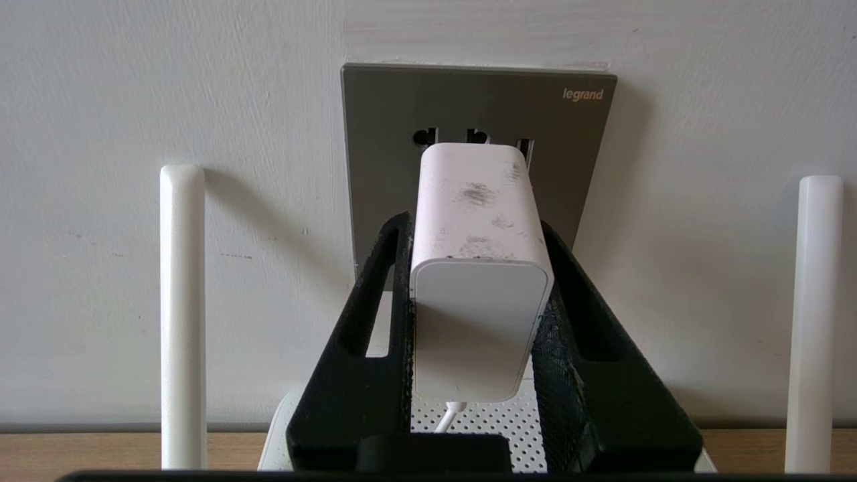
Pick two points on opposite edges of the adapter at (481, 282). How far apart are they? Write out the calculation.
Physical span ≈ 3.1 cm
Edge pixels: (410, 282), (553, 282)
Span in the image = 553 − 410 = 143 px
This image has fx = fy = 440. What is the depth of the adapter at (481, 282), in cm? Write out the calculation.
Distance from the camera = focal length × physical span ÷ span in the image = 440 × 3.1 ÷ 143 = 9.5 cm
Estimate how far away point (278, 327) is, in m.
0.202
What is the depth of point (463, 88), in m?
0.138
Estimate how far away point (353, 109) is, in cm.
14.0
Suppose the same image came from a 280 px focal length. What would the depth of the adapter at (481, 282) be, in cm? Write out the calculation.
Distance from the camera = focal length × physical span ÷ span in the image = 280 × 3.1 ÷ 143 = 6.1 cm
